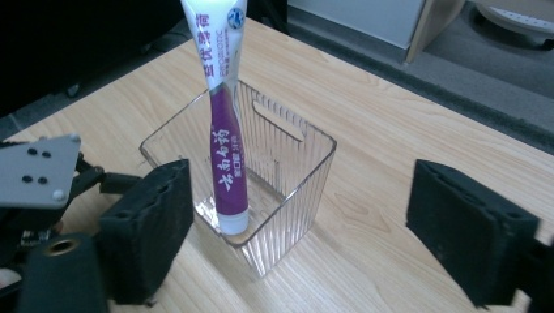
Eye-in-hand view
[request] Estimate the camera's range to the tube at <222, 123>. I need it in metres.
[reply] 0.202 metres or so.
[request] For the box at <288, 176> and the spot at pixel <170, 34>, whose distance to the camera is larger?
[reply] That would be the spot at pixel <170, 34>.
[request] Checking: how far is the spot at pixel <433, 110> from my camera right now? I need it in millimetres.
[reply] About 349 millimetres from the camera.
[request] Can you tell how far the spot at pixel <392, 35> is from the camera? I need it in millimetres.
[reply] Estimated at 1317 millimetres.
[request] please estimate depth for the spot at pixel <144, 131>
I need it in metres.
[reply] 0.354 metres.
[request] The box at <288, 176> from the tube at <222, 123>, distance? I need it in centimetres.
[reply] My estimate is 8.4 centimetres.
